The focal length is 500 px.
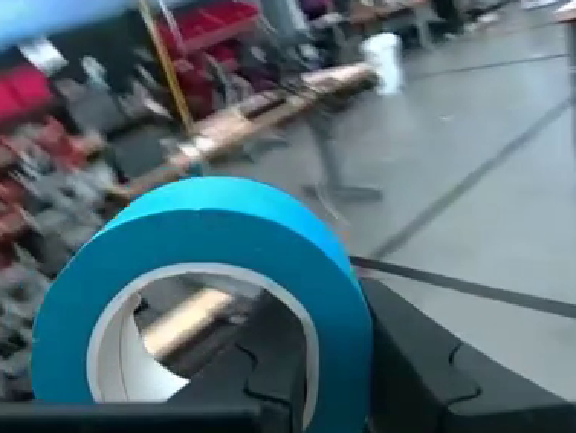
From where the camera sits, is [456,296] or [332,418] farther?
[456,296]

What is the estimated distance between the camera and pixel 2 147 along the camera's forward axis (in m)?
2.027

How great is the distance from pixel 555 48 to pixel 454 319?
3.189 meters

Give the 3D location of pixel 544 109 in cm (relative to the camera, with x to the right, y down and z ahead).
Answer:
(175.6, -73.2, 341.9)

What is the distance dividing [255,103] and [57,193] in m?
1.268

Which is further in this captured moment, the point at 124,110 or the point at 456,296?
the point at 124,110

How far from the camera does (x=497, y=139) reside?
324.1 cm

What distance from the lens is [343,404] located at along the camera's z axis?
3.70 inches

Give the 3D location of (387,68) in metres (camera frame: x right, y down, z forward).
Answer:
(0.857, -1.283, 4.312)

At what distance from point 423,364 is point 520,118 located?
377.7 cm

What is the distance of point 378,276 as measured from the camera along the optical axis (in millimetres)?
2339

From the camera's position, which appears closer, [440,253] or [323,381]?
[323,381]

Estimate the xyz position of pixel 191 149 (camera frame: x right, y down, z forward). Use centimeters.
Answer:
(-48.9, -34.0, 250.4)

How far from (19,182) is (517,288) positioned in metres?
2.068

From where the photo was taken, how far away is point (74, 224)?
214.0 cm

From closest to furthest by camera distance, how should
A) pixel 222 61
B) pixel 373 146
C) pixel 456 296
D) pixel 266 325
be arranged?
pixel 266 325 < pixel 456 296 < pixel 222 61 < pixel 373 146

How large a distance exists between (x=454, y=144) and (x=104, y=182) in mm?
2320

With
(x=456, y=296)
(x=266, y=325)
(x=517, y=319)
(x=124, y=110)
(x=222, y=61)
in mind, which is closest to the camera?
(x=266, y=325)

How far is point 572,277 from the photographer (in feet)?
6.143

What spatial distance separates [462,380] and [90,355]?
6.4cm

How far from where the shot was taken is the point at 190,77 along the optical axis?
11.223 ft

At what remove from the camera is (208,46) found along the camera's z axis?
3479mm

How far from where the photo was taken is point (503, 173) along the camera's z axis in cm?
285.5
